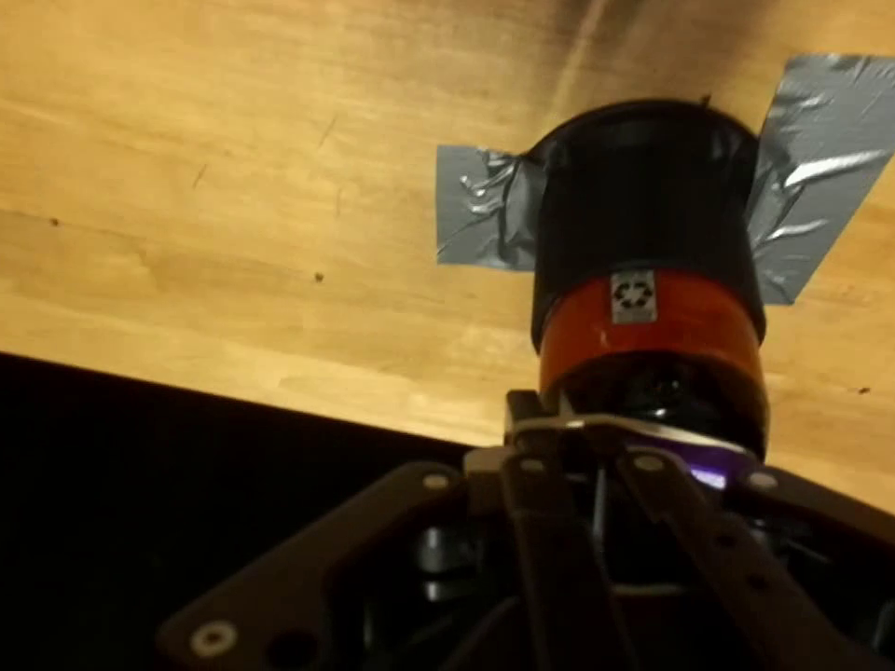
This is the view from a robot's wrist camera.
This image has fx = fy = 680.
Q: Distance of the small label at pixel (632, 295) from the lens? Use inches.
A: around 8.5 in
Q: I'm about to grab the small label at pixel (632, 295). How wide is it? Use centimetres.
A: around 1.4 cm
